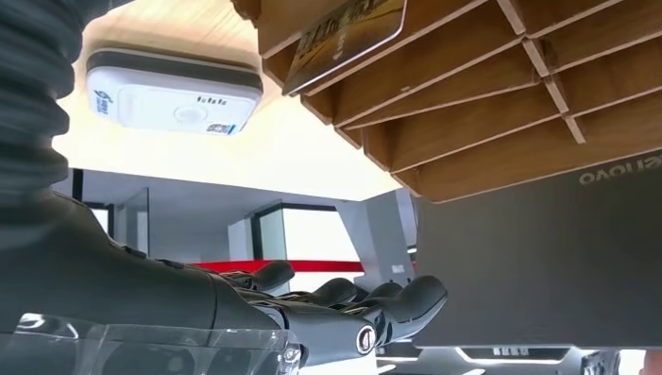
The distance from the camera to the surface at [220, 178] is 60 cm.
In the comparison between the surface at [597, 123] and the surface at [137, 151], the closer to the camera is the surface at [597, 123].
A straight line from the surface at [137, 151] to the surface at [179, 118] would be 16 cm long.
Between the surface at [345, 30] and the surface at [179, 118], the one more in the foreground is the surface at [345, 30].
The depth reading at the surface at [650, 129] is 19 cm.
